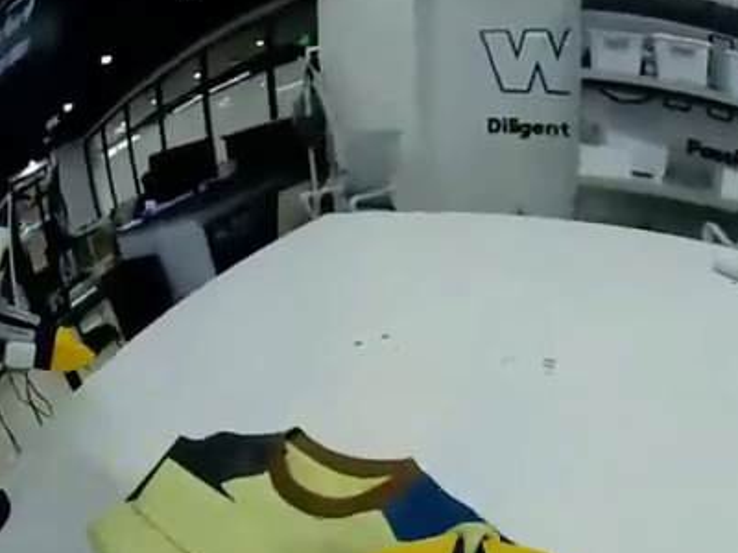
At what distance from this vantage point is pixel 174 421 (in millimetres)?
404

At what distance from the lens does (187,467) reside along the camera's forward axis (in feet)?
1.061

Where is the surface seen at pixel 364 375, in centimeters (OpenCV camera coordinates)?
(-0.6, 10.6, 41.7)

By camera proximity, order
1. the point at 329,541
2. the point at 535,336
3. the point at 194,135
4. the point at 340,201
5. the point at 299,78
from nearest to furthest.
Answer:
1. the point at 329,541
2. the point at 535,336
3. the point at 340,201
4. the point at 299,78
5. the point at 194,135

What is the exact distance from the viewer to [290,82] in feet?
10.968

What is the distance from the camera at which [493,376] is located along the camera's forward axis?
1.223 ft

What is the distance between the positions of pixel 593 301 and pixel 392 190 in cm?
177.0

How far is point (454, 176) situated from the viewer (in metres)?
2.559

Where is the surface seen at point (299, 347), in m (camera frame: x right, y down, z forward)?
(-0.091, 0.088, 0.495)

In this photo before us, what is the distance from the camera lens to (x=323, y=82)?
233.1 centimetres

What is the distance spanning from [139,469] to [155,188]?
262.2cm

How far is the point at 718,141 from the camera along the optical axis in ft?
5.216

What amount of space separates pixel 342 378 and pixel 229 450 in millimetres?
146

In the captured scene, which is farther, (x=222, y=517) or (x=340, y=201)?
(x=340, y=201)

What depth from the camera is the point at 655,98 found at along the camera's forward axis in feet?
5.686

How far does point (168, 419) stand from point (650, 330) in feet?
1.998

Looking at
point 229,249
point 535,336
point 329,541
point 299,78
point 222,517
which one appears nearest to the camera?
point 329,541

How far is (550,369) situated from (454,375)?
102 mm

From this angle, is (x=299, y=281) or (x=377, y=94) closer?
(x=299, y=281)

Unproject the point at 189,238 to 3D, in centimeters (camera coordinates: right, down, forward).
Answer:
(-105.0, -26.1, 210.2)

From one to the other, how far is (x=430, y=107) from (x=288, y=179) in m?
1.024

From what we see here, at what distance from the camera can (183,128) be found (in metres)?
4.088
